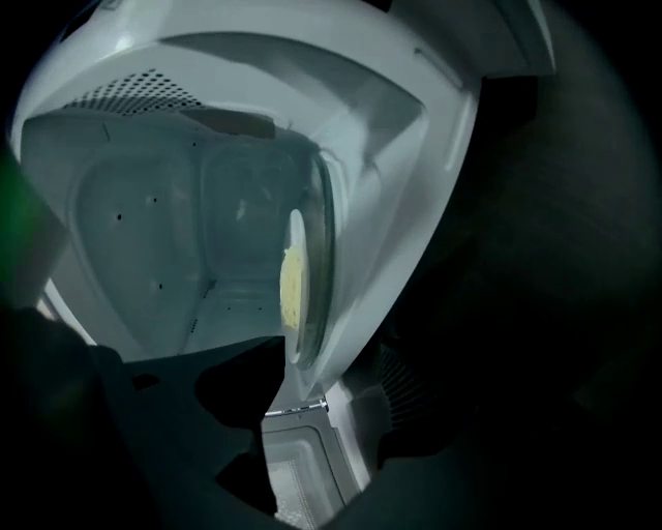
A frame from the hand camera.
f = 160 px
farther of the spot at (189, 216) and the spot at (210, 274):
spot at (210, 274)
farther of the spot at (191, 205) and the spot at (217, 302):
spot at (217, 302)
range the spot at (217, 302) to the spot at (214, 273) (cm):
8.4
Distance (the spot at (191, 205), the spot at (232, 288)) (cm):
20.4
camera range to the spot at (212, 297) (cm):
29.9
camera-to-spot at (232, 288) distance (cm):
33.7
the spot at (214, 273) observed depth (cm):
33.5
